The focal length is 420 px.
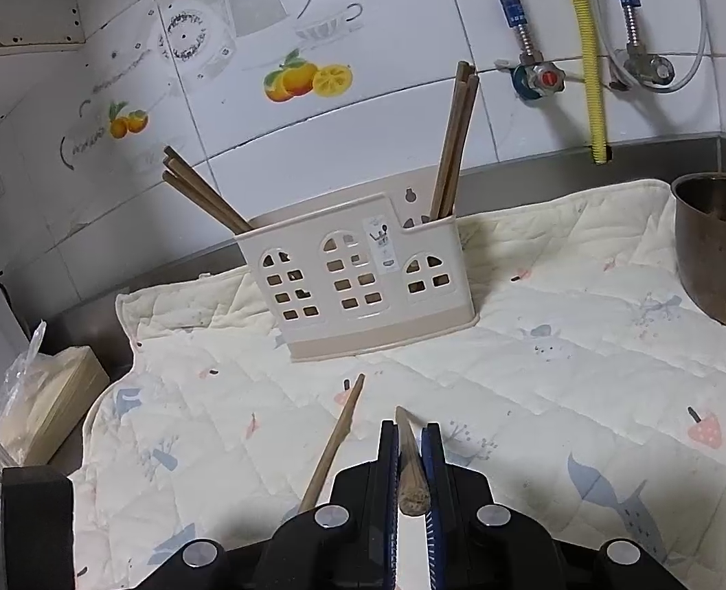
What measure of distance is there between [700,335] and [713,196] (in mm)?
171

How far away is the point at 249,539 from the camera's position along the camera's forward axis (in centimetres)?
24.1

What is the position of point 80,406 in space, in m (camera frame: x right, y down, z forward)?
(-0.420, 0.151, 0.505)

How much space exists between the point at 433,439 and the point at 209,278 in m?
0.449

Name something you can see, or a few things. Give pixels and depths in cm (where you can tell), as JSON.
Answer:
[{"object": "quilted mat", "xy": [612, 412], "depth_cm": 23.4}, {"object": "bag", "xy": [35, 384]}, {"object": "cream utensil holder", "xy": [365, 288], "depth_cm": 37.4}]

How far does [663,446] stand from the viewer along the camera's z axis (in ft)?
0.633

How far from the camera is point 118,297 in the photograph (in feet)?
1.724

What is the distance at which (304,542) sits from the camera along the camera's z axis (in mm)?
69

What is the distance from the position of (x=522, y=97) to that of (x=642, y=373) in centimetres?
32.5

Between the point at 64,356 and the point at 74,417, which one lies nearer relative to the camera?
the point at 74,417

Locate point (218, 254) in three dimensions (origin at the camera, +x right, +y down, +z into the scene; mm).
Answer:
(-181, -52, 509)

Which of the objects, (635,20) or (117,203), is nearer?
(635,20)

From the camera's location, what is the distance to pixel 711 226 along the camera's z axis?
0.753ft

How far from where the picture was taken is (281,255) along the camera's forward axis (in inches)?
14.60

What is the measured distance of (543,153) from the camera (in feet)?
1.448

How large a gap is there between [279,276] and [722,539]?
38.7 cm

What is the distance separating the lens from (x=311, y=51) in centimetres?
41.8

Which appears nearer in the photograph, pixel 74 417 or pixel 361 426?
pixel 361 426
